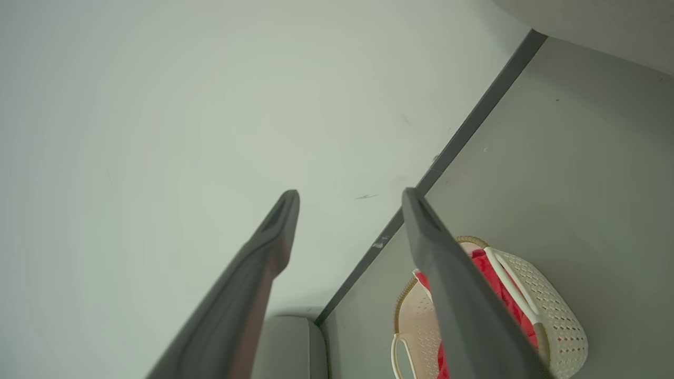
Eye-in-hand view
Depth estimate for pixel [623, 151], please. 36 cm.
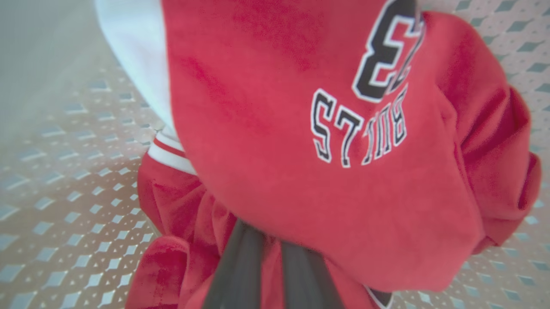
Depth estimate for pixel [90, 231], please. 13 cm.
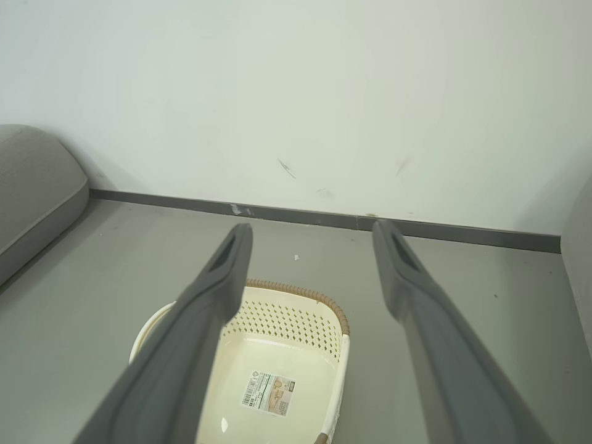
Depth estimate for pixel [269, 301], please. 49 cm.
